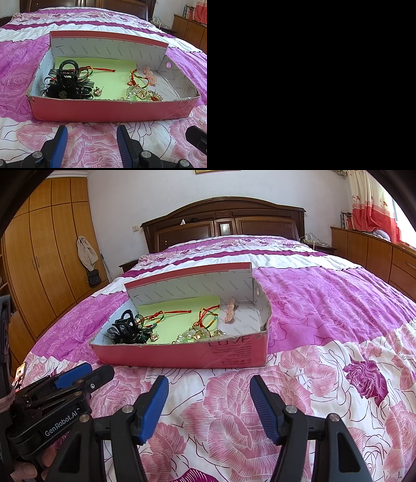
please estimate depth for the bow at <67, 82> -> 198 mm.
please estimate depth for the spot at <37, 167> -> 59 mm.
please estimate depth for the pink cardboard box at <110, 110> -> 164 mm.
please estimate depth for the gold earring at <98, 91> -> 229 mm.
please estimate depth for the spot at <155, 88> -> 269 mm.
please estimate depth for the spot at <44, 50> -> 337 mm.
